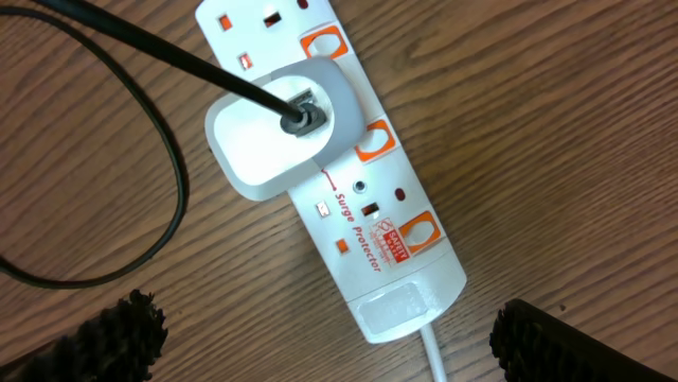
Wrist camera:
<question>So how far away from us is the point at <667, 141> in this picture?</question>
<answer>0.188 meters.</answer>
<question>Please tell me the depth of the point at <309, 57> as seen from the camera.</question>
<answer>0.172 meters.</answer>
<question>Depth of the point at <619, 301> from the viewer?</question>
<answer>0.199 meters.</answer>
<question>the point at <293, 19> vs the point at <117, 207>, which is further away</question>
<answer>The point at <117, 207>.</answer>
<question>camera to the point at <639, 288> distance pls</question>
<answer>0.198 meters.</answer>
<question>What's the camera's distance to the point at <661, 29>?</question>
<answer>0.182 meters.</answer>
